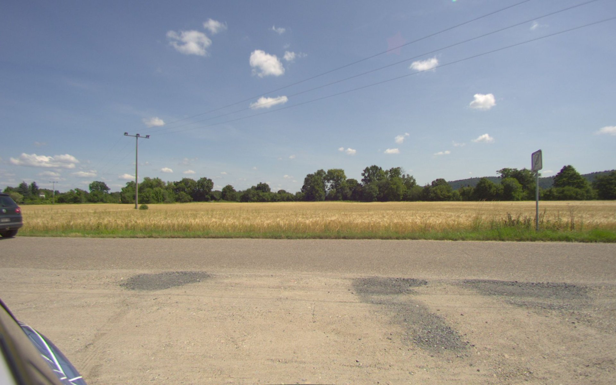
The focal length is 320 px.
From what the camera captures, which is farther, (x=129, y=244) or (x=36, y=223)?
(x=36, y=223)

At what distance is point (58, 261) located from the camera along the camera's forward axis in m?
7.30

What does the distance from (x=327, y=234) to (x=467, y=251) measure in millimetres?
4395

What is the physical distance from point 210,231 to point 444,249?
7820 millimetres

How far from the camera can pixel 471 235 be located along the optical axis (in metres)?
10.1

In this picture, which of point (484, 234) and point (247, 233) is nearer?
point (484, 234)

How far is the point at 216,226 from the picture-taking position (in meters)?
13.2

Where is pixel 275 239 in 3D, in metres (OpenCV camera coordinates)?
(-0.93, 1.59, 10.90)

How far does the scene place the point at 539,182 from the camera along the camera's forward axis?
1086 cm

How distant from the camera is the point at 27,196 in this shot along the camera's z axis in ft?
37.1

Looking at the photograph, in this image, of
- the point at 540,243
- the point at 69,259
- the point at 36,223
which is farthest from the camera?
the point at 36,223

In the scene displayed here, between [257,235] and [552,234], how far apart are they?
935 cm

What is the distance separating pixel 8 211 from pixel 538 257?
15185mm

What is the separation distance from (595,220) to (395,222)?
7.26m

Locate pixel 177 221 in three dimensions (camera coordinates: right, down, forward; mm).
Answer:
(-5293, 1221, 13477)

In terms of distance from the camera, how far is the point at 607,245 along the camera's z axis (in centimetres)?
876

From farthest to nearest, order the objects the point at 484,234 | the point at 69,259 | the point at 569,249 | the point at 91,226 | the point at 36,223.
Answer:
1. the point at 91,226
2. the point at 36,223
3. the point at 484,234
4. the point at 569,249
5. the point at 69,259

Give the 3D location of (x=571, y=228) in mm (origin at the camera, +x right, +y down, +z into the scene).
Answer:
(9530, 1299, 11362)

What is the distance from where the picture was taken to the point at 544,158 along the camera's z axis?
10676 mm

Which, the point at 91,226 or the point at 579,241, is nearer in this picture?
the point at 579,241

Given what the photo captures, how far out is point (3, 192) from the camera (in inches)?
422

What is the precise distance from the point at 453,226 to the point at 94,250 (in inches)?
467

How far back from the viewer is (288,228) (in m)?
12.7
